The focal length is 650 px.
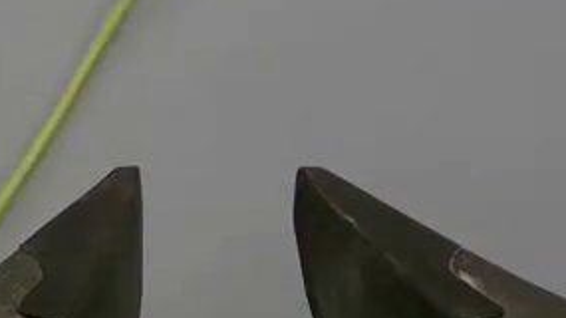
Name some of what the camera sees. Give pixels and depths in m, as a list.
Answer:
- thin green stem (56,124): 0.238 m

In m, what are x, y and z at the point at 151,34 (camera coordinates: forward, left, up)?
(0.250, 0.052, 0.049)

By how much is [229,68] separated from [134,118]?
1.65 inches

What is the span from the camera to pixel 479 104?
0.257 m

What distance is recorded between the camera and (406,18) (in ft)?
0.856

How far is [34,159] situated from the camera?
0.767ft

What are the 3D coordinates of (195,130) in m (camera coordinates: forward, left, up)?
(0.244, 0.034, 0.011)

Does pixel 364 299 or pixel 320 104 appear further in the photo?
pixel 320 104

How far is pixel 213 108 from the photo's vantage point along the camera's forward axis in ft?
0.809

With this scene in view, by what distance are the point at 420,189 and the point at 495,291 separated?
179 mm

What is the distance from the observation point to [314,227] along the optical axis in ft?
0.320

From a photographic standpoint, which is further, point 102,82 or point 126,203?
point 102,82

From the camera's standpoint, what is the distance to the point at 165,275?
23.3cm

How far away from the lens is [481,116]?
0.256 meters

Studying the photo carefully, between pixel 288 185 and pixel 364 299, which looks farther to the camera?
pixel 288 185

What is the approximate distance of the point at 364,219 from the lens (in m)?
0.088

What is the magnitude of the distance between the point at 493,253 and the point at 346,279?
17.2 centimetres

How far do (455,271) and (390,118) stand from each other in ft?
0.594
